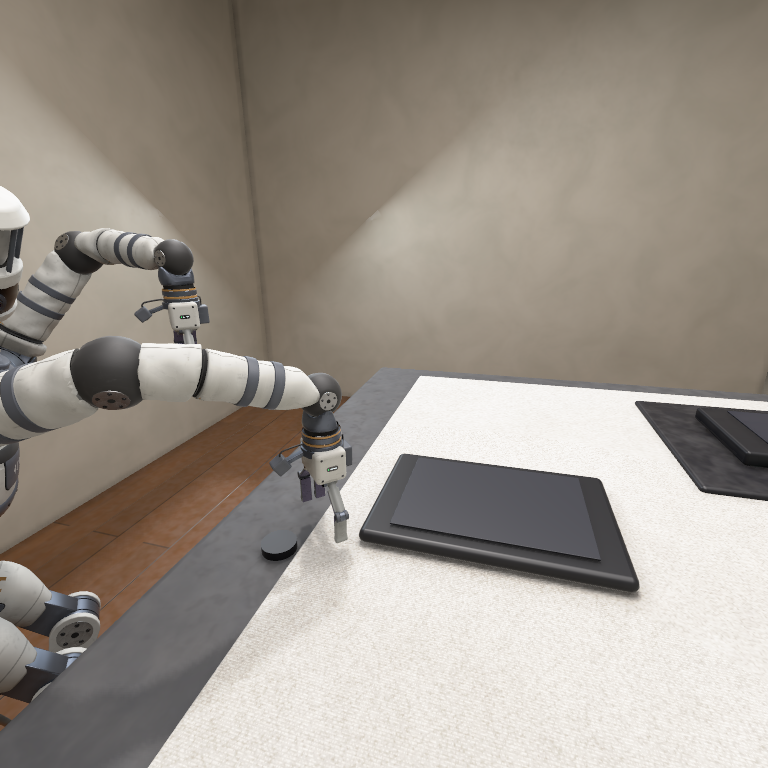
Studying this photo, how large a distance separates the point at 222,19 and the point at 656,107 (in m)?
2.769

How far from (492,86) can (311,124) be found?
4.029 feet

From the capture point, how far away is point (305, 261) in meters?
3.256

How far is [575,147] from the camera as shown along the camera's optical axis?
8.349 ft

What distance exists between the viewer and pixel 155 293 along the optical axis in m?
2.414

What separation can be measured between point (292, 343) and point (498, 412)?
2.548 meters

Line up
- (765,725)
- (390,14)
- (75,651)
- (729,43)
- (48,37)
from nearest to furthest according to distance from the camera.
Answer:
(765,725) → (75,651) → (48,37) → (729,43) → (390,14)

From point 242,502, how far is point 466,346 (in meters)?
2.483

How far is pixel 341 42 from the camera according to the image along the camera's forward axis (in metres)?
2.723

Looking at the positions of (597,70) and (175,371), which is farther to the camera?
(597,70)

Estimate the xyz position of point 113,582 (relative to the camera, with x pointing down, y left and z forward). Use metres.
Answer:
(0.757, 1.032, 1.598)

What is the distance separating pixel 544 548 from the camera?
653 millimetres

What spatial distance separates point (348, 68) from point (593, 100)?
1.550 meters

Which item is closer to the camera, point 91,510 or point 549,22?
point 91,510

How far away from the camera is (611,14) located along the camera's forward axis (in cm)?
231.2

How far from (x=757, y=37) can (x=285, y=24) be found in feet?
8.961

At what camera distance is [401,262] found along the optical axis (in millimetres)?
3051

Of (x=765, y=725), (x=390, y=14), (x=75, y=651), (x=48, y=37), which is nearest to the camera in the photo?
(x=765, y=725)

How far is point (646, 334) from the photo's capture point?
2.749 m

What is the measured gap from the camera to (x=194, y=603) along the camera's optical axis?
2.004 feet

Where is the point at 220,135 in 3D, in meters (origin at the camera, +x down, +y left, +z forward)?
(-1.679, 1.105, 2.830)

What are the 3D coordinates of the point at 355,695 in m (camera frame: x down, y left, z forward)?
(0.353, 0.032, 0.474)
